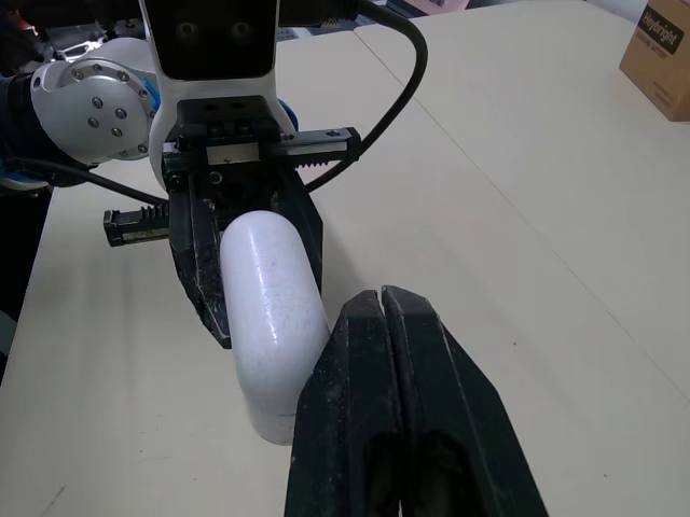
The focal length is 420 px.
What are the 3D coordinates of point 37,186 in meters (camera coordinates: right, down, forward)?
(-0.185, -0.044, 0.248)

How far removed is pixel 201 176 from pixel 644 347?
28.3 cm

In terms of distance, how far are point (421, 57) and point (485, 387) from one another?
0.520 ft

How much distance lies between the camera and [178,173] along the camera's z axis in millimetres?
154

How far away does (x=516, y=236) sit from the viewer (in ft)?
1.108

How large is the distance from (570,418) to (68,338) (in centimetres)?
31.2

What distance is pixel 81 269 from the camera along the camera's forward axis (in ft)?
1.022

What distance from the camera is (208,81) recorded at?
0.157 m

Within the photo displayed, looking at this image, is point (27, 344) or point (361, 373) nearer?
point (361, 373)

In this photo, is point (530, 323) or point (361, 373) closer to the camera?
point (361, 373)

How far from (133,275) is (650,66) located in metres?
0.567

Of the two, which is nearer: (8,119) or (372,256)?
(8,119)

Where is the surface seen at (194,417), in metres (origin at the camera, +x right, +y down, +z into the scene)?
(-0.086, 0.089, 0.236)

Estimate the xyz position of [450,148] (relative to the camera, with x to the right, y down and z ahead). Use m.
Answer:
(0.103, -0.113, 0.422)

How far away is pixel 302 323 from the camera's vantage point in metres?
0.080

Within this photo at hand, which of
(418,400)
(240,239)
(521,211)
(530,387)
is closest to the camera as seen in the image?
(418,400)

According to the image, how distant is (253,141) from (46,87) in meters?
0.130

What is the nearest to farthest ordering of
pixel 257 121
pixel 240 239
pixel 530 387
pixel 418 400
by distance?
1. pixel 418 400
2. pixel 240 239
3. pixel 257 121
4. pixel 530 387

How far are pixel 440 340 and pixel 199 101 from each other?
0.138 meters

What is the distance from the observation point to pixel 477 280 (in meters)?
0.305

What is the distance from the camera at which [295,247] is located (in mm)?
100

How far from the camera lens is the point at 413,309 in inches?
2.96

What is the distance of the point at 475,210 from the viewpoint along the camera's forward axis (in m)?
0.358
